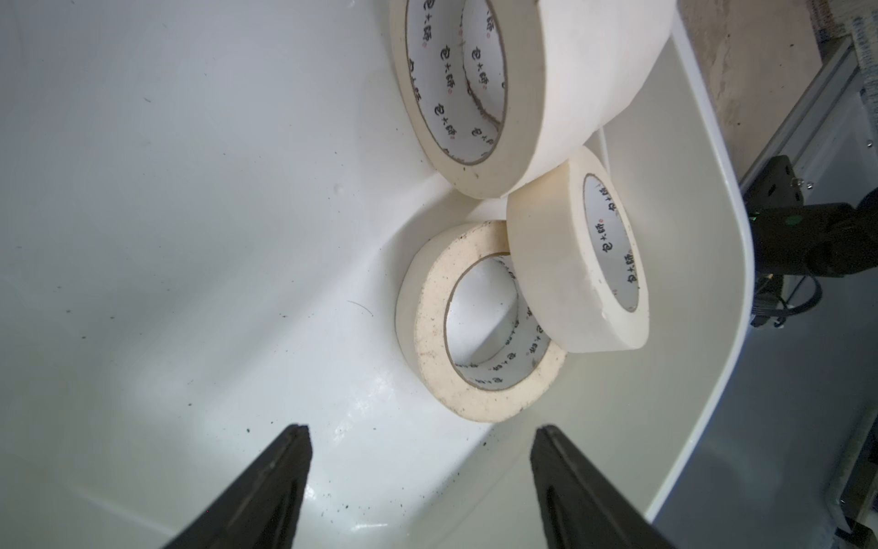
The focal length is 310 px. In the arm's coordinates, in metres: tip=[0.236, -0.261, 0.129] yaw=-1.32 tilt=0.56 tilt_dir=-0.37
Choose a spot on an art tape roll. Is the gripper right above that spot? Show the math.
Art tape roll: pixel (486, 391)
Where the gripper would land: (370, 350)
Offset right in the picture ≈ 0.065 m
Offset up in the picture ≈ -0.022 m
Picture right, in the arm's axes = (cos(yaw), sin(yaw)) = (cos(-1.32), sin(-1.32)) = (0.248, -0.969)
Picture up, in the arm's axes = (-sin(yaw), cos(yaw)) = (0.969, 0.248)
Move = offset right × picture right + offset up × picture up = 0.065 × (0.248, -0.969) + (-0.022) × (0.969, 0.248) = (-0.005, -0.068) m
Target = tip + move = (0.236, -0.261) + (-0.005, -0.068) = (0.231, -0.329) m
Length of the move = √((-0.005)² + (-0.068)²) = 0.068 m
Lined up (within 0.02 m)? 0.068 ≥ 0.02, so no
